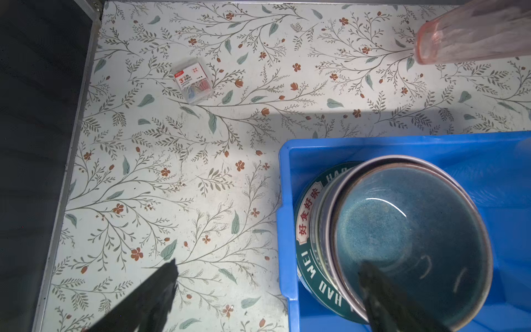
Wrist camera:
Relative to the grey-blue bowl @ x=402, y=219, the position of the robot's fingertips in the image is lower.
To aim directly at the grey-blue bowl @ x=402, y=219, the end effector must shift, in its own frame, down.
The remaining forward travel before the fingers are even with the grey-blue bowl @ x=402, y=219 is 11 cm.
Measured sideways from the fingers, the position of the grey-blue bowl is 17 cm to the right.
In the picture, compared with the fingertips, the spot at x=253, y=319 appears lower.
